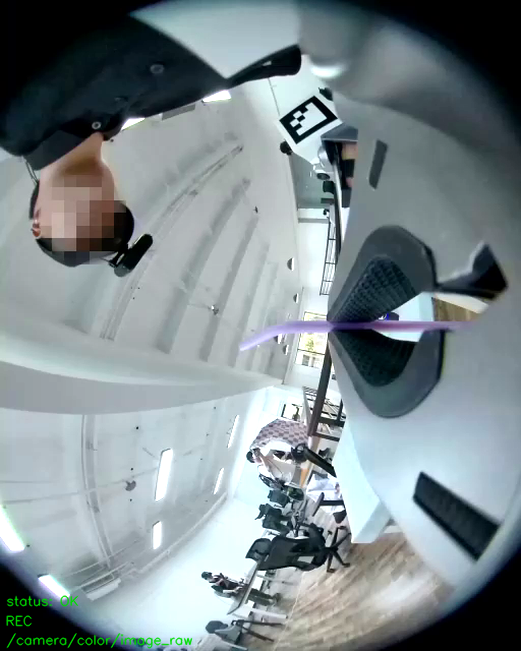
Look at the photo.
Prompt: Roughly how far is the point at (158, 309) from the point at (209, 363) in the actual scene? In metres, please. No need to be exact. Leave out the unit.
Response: 2.2

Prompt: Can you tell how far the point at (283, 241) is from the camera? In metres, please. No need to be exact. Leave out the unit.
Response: 6.1

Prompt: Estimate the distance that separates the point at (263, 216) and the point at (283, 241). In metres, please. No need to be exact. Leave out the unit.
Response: 1.4

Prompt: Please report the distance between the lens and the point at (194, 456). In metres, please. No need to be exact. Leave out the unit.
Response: 3.9

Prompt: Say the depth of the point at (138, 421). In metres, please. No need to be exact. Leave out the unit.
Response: 2.2

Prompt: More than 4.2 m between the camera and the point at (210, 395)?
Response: no

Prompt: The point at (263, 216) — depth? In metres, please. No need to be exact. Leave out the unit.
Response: 5.3

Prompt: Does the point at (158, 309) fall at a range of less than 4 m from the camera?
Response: yes

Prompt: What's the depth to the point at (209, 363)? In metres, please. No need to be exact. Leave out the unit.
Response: 4.2

